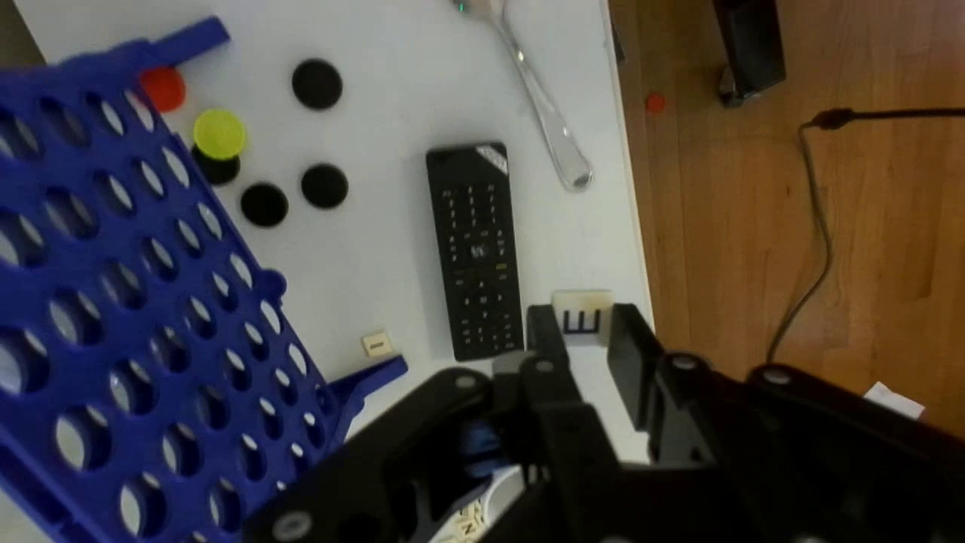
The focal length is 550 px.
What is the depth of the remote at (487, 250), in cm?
38.9
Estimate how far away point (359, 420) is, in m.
0.470
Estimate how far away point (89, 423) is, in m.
0.211
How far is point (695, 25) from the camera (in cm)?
93.3
